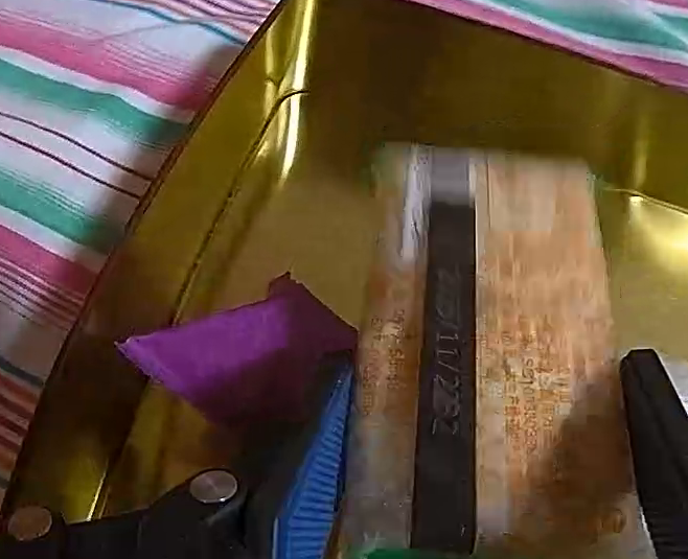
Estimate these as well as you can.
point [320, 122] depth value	22.1 centimeters.
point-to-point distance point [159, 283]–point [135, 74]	10.2 centimeters.
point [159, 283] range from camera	15.8 centimeters.
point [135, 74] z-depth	22.0 centimeters.
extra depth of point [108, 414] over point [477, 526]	5.0 centimeters.
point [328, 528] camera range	9.4 centimeters.
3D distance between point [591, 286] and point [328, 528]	6.9 centimeters.
